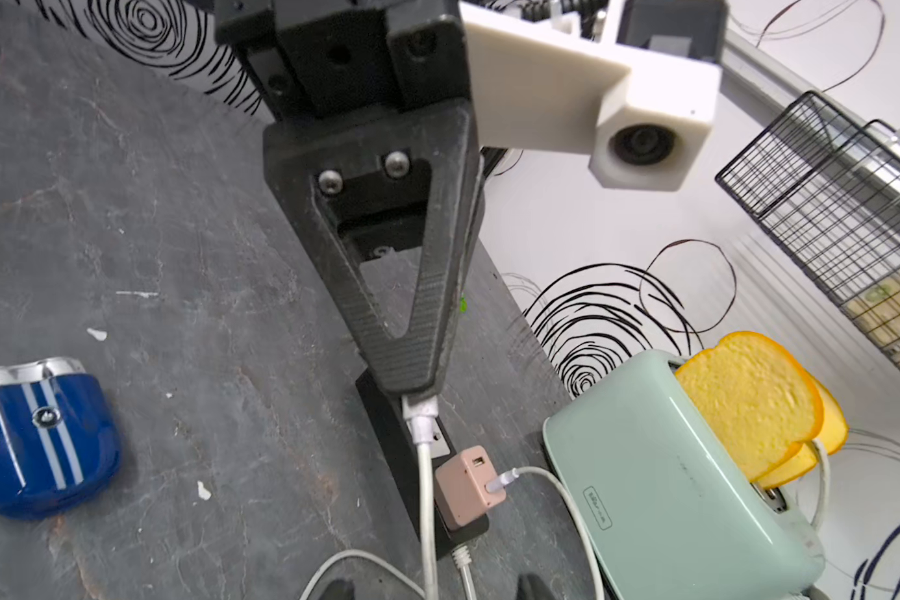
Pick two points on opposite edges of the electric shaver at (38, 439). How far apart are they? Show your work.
Actual size ≈ 6.9 cm
Edge pixels: (11, 366), (64, 510)
Size in the image = sqrt((64 - 11)^2 + (510 - 366)^2) = 153 px
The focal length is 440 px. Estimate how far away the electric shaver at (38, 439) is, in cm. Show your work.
Depth = focal length * actual size / size in the image = 440 * 6.9 / 153 = 19.8 cm
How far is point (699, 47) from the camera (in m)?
0.13
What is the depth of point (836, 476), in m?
0.47
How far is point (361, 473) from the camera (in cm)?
33.8
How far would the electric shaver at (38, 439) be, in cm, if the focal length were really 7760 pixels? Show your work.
Depth = focal length * actual size / size in the image = 7760 * 6.9 / 153 = 350.0 cm
